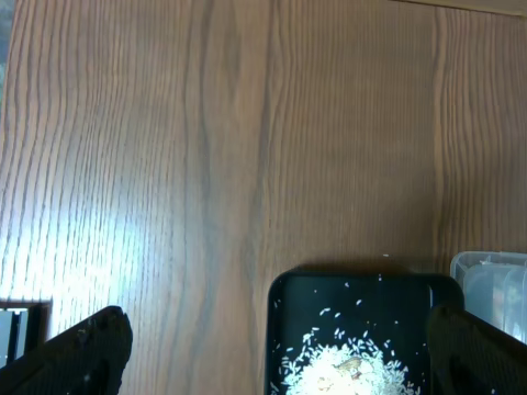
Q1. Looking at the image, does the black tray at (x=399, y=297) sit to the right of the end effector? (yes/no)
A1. Yes

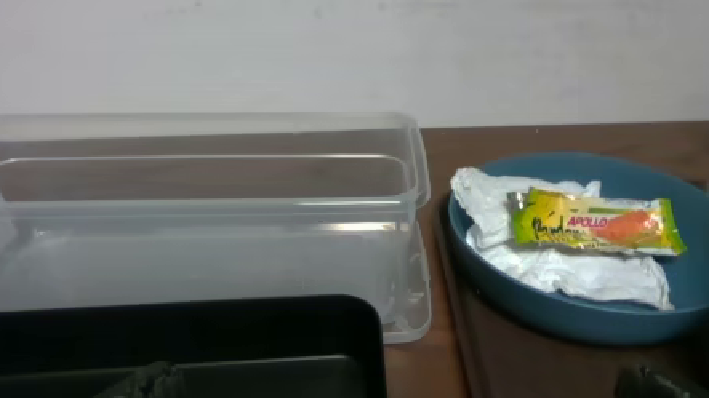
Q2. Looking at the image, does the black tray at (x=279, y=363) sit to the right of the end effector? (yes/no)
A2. No

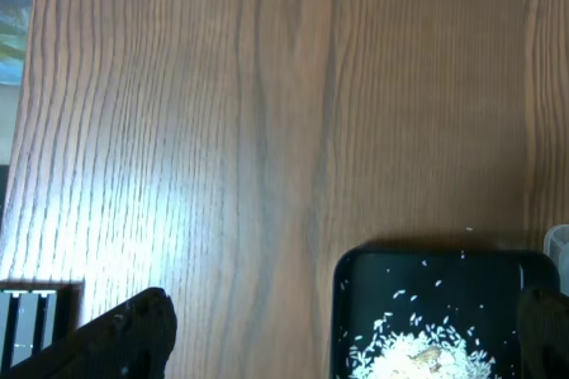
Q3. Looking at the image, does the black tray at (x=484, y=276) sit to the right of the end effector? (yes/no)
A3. Yes

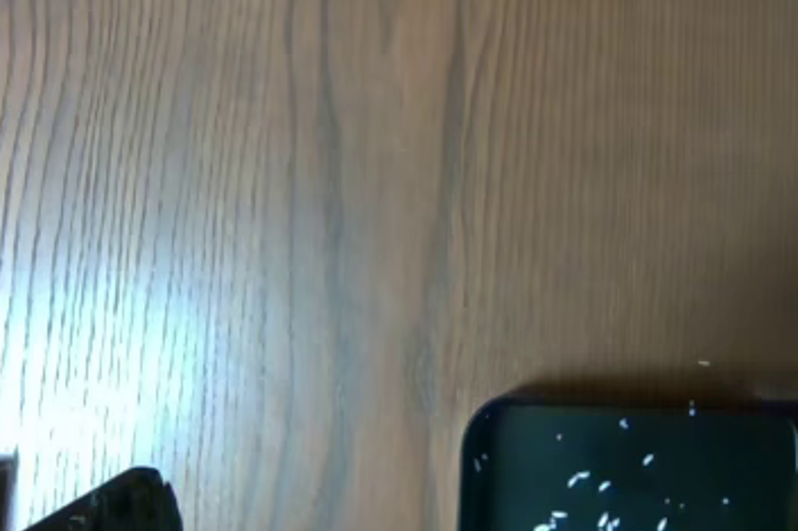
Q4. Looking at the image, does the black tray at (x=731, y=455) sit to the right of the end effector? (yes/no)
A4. Yes

